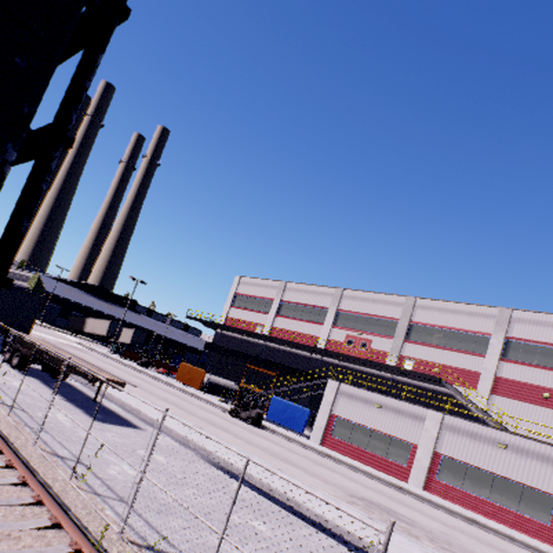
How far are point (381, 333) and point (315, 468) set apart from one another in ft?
73.1

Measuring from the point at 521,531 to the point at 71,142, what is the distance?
2945cm

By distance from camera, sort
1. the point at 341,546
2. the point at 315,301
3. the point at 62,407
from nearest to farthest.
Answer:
1. the point at 341,546
2. the point at 62,407
3. the point at 315,301

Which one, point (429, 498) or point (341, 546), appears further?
point (429, 498)

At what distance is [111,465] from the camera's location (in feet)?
34.8

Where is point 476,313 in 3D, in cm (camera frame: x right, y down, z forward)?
(1658, 342, 3758)

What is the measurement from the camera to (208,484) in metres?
12.8

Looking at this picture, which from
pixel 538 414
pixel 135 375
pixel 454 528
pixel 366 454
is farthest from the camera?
pixel 135 375

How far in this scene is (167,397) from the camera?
1183 inches

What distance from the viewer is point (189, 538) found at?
7789 mm

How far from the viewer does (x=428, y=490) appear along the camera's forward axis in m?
26.7

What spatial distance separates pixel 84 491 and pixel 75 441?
15.5 ft

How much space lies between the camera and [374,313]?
43.4 meters

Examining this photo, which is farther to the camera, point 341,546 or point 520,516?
point 520,516

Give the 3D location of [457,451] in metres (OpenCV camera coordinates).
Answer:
(11.01, 10.92, 26.70)

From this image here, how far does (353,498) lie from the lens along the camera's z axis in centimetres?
1754

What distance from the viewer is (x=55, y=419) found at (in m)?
13.4

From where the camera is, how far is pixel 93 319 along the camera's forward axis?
77.1 meters

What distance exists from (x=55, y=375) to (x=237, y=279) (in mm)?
36846

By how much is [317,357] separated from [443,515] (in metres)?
24.2

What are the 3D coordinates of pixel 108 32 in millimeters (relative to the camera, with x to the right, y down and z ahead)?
(-580, -820, 1568)

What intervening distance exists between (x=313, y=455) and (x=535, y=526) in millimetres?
12201

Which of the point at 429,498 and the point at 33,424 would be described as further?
the point at 429,498
